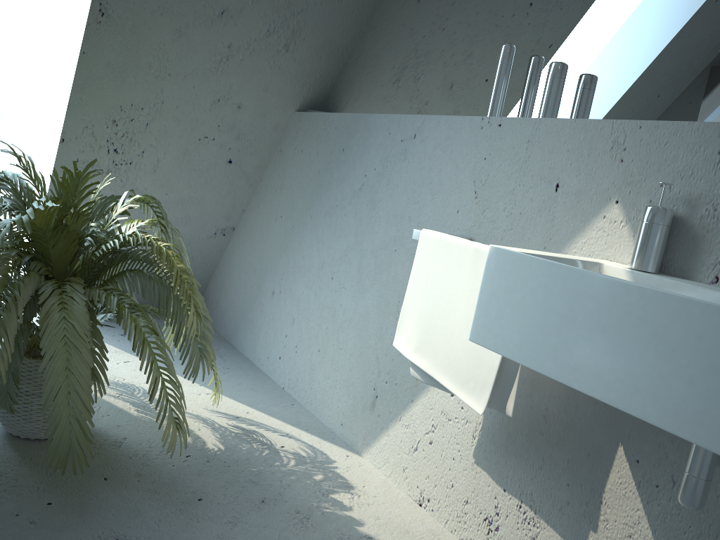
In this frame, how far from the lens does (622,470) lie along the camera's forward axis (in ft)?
4.65

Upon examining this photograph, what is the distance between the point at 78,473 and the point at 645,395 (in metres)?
1.56

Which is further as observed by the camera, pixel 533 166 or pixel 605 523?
pixel 533 166

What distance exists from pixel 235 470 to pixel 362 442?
488mm

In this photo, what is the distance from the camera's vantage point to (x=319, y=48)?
268 centimetres

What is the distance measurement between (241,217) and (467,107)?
159 cm

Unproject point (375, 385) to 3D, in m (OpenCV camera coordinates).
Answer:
(0.05, 0.41, 2.22)

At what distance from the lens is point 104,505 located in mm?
1666

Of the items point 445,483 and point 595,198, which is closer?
point 595,198

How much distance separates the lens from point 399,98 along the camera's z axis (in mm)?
2434

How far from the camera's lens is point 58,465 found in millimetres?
1610

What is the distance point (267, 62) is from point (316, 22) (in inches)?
10.4

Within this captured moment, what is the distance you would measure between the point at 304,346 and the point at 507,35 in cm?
146

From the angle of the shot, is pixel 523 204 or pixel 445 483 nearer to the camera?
pixel 523 204

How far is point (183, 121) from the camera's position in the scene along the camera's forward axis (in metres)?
2.74

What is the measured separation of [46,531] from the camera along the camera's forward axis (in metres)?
1.52

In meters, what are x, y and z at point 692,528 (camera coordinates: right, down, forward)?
(0.68, 0.53, 1.28)

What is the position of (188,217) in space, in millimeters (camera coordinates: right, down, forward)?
(-877, -268, 3193)

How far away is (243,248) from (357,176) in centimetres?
107

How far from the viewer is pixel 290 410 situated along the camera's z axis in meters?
2.55

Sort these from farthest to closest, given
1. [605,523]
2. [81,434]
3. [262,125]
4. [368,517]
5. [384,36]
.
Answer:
[262,125], [384,36], [368,517], [81,434], [605,523]

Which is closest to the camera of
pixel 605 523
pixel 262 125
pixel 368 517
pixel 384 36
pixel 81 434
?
pixel 605 523

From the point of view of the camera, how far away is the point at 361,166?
7.87 feet
